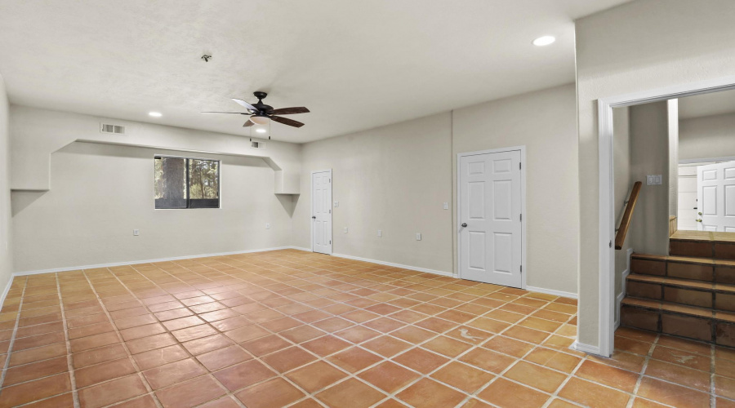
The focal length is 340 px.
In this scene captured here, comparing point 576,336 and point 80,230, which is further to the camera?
point 80,230

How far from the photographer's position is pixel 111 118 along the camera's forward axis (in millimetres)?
6141

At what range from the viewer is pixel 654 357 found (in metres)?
2.62

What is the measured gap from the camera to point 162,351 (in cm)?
281

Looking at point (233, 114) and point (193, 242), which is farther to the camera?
point (193, 242)

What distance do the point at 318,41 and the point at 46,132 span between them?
17.6 ft

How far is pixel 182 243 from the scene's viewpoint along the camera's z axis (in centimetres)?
734

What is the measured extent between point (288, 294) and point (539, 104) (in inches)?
168

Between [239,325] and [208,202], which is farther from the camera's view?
[208,202]

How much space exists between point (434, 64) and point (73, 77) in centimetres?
440

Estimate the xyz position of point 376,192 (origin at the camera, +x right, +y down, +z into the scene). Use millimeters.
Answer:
(177, -244, 6934)

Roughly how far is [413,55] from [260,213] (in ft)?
20.4

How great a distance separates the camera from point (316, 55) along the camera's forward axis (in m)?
3.57

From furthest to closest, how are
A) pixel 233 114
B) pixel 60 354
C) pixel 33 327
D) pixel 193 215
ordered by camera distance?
pixel 193 215, pixel 233 114, pixel 33 327, pixel 60 354

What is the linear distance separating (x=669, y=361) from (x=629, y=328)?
2.43ft

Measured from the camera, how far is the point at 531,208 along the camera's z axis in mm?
4684

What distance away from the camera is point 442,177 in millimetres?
5711

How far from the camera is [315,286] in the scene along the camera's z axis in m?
4.99

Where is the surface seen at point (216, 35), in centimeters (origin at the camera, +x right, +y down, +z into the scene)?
(-139, -155, 310)

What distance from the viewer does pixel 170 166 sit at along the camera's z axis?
24.5 feet

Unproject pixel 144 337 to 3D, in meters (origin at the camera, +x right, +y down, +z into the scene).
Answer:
(-2.05, 1.23, 3.10)

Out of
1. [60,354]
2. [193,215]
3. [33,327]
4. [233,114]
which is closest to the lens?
[60,354]

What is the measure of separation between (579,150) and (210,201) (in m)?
7.47
